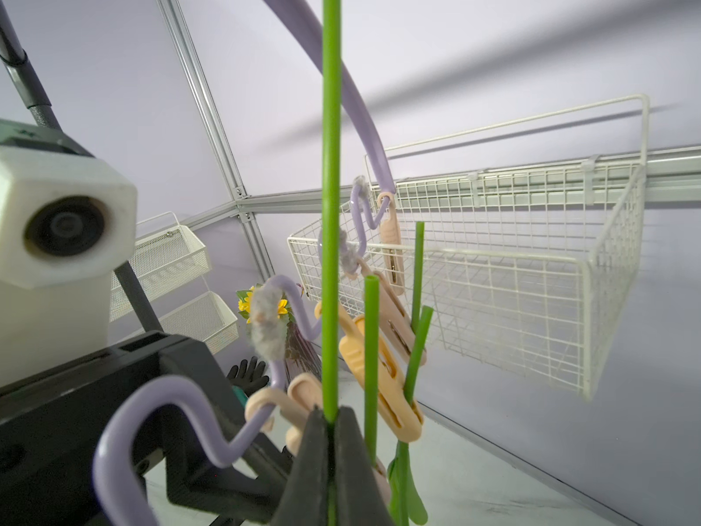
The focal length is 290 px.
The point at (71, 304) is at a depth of 3.8 inches.
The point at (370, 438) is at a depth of 3.8 inches.
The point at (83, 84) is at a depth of 21.0 inches.
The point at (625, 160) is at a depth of 9.0 inches.
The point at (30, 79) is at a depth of 9.6 inches.
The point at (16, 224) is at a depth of 2.6 inches.
